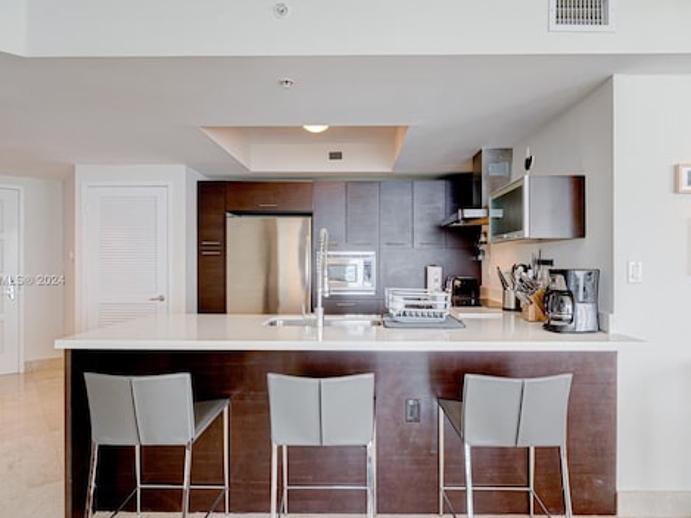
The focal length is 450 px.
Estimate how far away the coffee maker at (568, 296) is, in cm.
234.2
